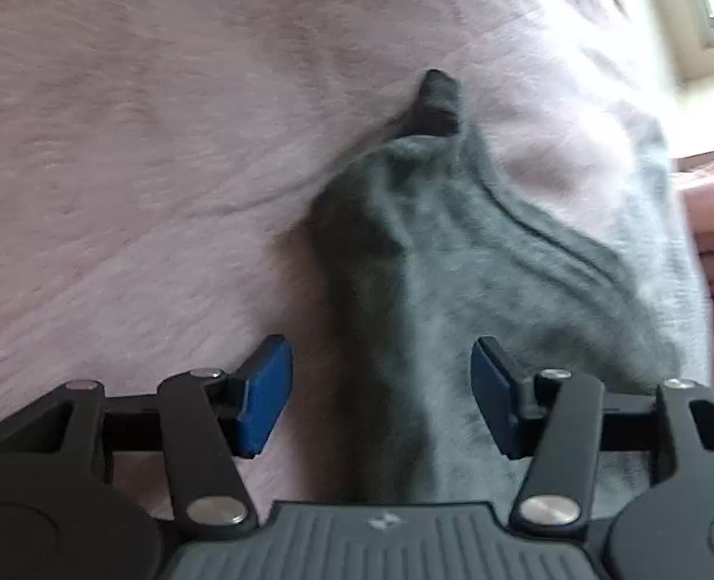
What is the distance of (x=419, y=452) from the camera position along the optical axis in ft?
0.519

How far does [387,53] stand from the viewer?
208 millimetres

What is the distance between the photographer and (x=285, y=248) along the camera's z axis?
0.527ft

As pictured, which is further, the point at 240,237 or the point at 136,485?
the point at 240,237

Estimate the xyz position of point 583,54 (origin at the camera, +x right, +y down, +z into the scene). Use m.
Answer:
(0.160, -0.163, 0.357)

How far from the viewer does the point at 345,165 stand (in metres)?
0.184

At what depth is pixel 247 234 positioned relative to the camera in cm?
15.1

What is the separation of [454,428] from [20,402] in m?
0.127

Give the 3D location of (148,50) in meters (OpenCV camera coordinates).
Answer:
(-0.056, -0.061, 0.134)

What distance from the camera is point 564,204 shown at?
286 millimetres

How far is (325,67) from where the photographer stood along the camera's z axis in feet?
0.602

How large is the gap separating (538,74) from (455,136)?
0.384 ft

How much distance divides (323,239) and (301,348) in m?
0.034

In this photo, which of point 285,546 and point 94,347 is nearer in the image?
point 285,546

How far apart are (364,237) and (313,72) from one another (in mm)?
60

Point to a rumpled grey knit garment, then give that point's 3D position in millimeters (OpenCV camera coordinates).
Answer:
(433, 275), at (25, -5, 189)

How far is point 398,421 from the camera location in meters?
0.158

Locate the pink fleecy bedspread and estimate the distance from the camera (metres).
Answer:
(52, 68), 0.113 metres

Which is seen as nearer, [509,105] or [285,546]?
[285,546]
